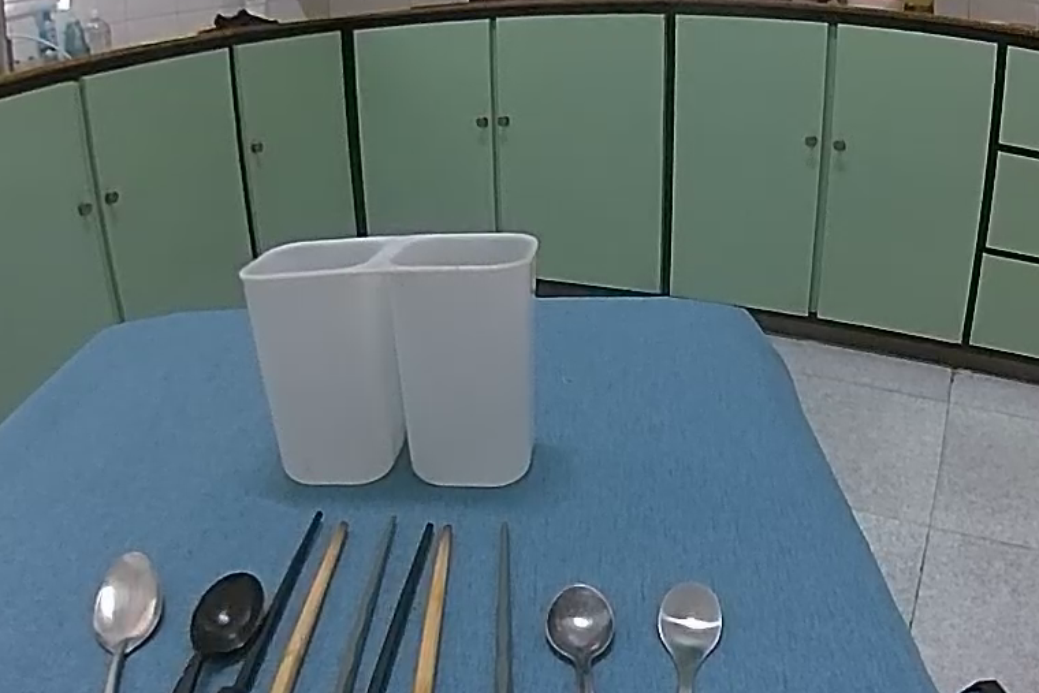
A horizontal scan of the image sees the dark spoon at pixel (231, 608) before the metal spoon at pixel (580, 621). At which edge, left or right, does the scan finish?
Right
Starting above the metal spoon at pixel (580, 621), does the gripper need to move left in the image to reach the dark spoon at pixel (231, 608)?
Yes
